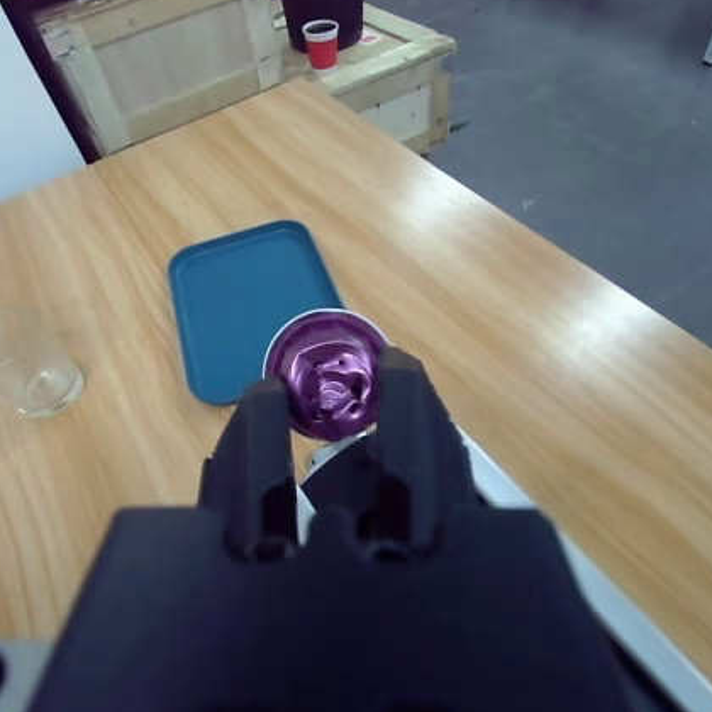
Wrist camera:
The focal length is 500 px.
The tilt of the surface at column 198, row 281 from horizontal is 2°.
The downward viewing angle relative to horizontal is 51°.
